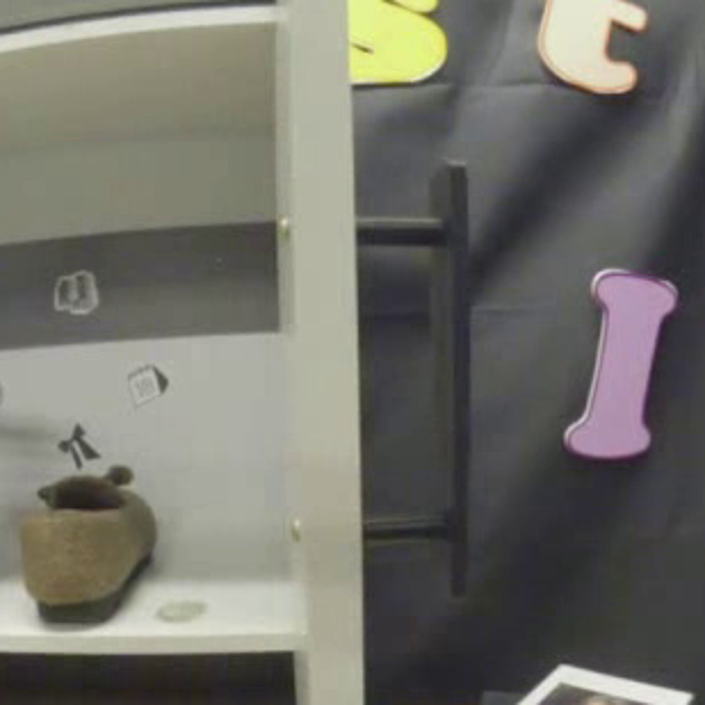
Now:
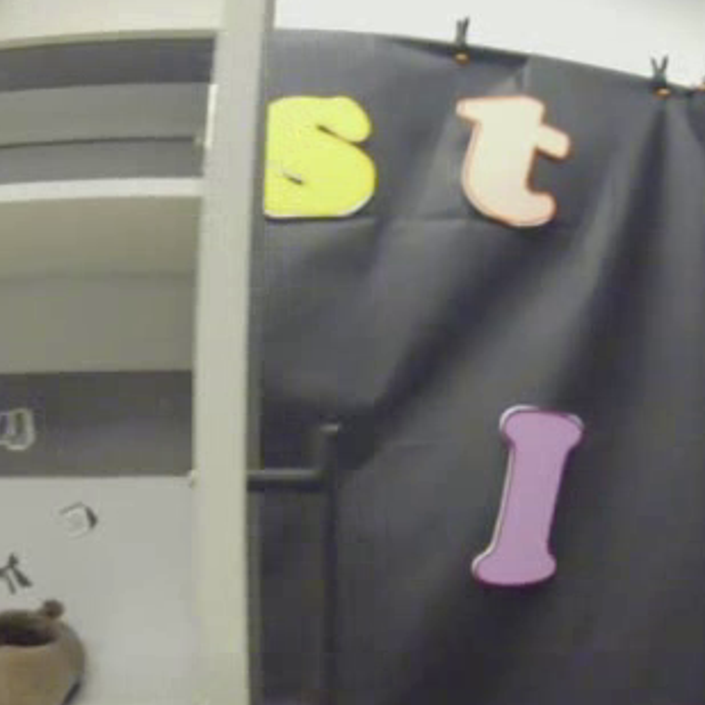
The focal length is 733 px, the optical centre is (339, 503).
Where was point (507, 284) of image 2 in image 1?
[592, 149]
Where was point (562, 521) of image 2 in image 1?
[657, 392]
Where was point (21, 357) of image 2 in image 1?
[82, 221]
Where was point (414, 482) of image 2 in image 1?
[502, 349]
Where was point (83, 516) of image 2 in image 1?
[153, 380]
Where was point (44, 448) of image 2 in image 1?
[109, 311]
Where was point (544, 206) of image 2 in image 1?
[624, 75]
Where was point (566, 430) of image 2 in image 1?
[660, 296]
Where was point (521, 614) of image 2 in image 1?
[615, 491]
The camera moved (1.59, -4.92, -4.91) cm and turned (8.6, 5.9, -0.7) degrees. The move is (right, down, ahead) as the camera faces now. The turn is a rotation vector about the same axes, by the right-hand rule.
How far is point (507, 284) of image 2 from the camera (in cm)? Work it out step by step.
Match in image 1: (592, 149)
Lens distortion: too large to triangulate
Depth by eye ≈ 106.0 cm
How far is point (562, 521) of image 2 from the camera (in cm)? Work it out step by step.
Match in image 1: (657, 392)
Lens distortion: too large to triangulate
Depth by eye ≈ 107.1 cm
